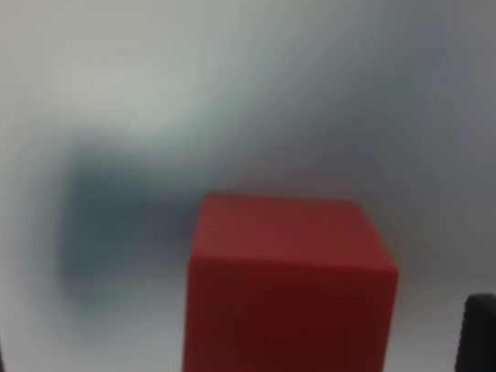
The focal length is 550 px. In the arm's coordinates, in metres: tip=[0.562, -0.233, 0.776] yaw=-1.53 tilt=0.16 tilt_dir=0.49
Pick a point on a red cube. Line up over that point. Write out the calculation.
Red cube: at (292, 278)
Going straight down, the gripper lands at: (224, 332)
Gap right in the image: about 0.014 m
Gap up in the image: about 0.017 m
Image right, in the arm's axes = (cos(yaw), sin(yaw)) = (cos(-1.53), sin(-1.53)) = (0.041, -0.999)
Image up, in the arm's axes = (-sin(yaw), cos(yaw)) = (0.999, 0.041)
Move = gap right * image right + gap up * image up = 0.014 * (0.041, -0.999) + 0.017 * (0.999, 0.041) = (0.018, -0.013) m
New position = tip + move = (0.562, -0.233) + (0.018, -0.013) = (0.580, -0.246) m
Distance to move = sqrt(0.018^2 + (-0.013)^2) = 0.022 m
Already lined up (within 0.02 m)? 0.022 >= 0.02, so no
